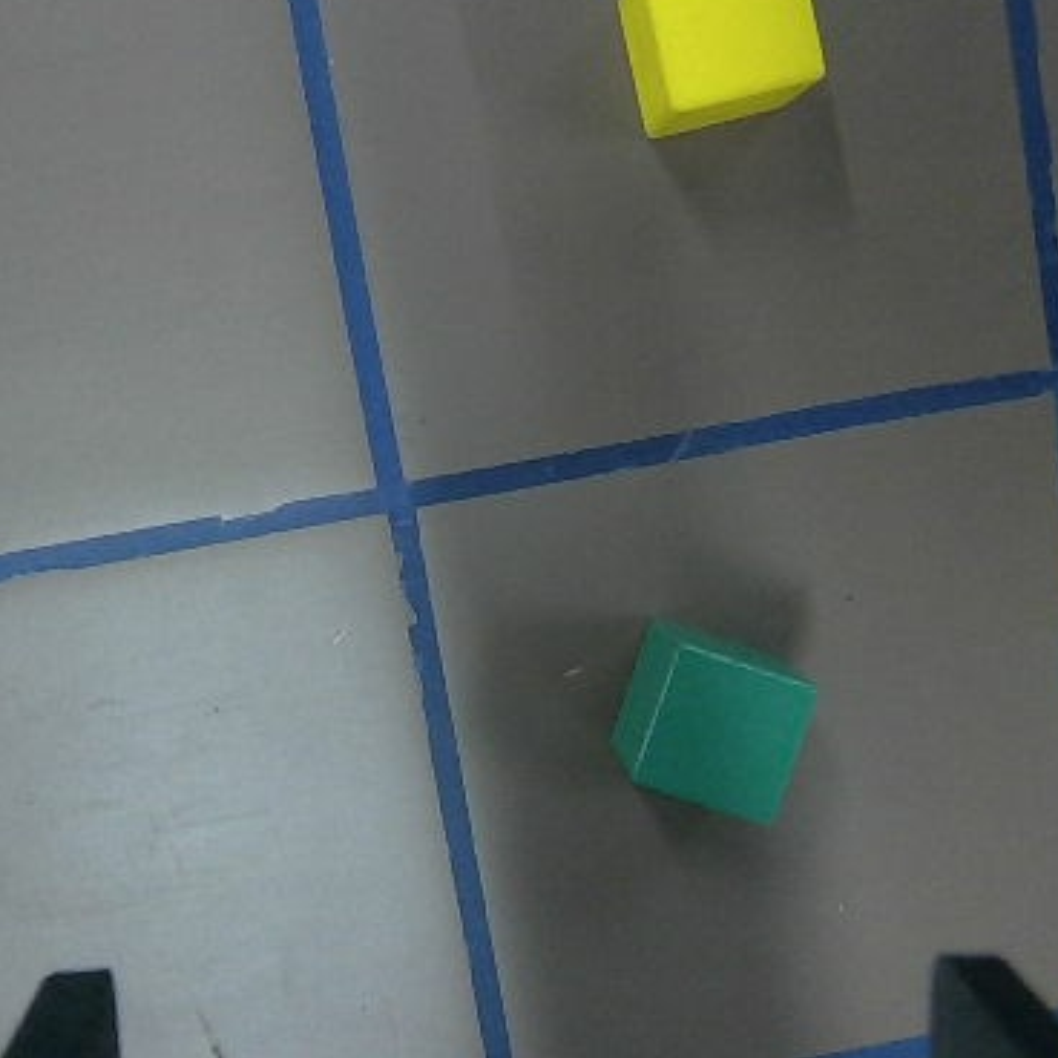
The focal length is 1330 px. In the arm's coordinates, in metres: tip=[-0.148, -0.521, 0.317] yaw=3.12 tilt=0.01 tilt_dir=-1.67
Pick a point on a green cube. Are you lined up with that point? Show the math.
Green cube: at (711, 725)
Spot straight below the gripper: (444, 591)
Gap right in the image ≈ 0.085 m
Gap up in the image ≈ -0.038 m
Image right, in the arm's axes = (cos(yaw), sin(yaw)) = (cos(3.12), sin(3.12)) = (-1.000, 0.022)
Image up, in the arm's axes = (-sin(yaw), cos(yaw)) = (-0.022, -1.000)
Move = gap right × image right + gap up × image up = 0.085 × (-1.000, 0.022) + (-0.038) × (-0.022, -1.000) = (-0.084, 0.040) m
Goal = tip + move = (-0.148, -0.521) + (-0.084, 0.040) = (-0.232, -0.481) m
Length of the move = √((-0.084)² + 0.040²) = 0.093 m
Lined up (within 0.02 m)? 0.093 ≥ 0.02, so no
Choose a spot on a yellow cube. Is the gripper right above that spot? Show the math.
Yellow cube: at (720, 21)
Spot straight below the gripper: (444, 591)
Gap right in the image ≈ 0.086 m
Gap up in the image ≈ 0.185 m
Image right, in the arm's axes = (cos(yaw), sin(yaw)) = (cos(3.12), sin(3.12)) = (-1.000, 0.022)
Image up, in the arm's axes = (-sin(yaw), cos(yaw)) = (-0.022, -1.000)
Move = gap right × image right + gap up × image up = 0.086 × (-1.000, 0.022) + 0.185 × (-0.022, -1.000) = (-0.090, -0.183) m
Goal = tip + move = (-0.148, -0.521) + (-0.090, -0.183) = (-0.238, -0.704) m
Length of the move = √((-0.090)² + (-0.183)²) = 0.204 m
Lined up (within 0.02 m)? 0.204 ≥ 0.02, so no
